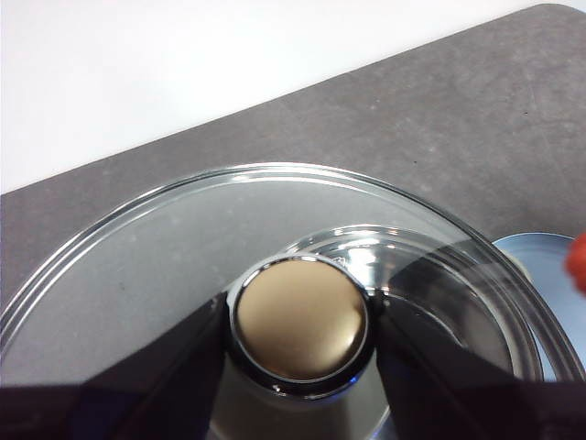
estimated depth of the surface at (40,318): 173 mm
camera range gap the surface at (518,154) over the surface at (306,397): 544 mm
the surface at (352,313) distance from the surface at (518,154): 640 mm
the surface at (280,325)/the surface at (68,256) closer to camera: the surface at (280,325)
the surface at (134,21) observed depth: 610 mm
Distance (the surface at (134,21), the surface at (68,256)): 549 mm
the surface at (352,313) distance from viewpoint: 113 mm
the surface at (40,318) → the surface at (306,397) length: 129 mm
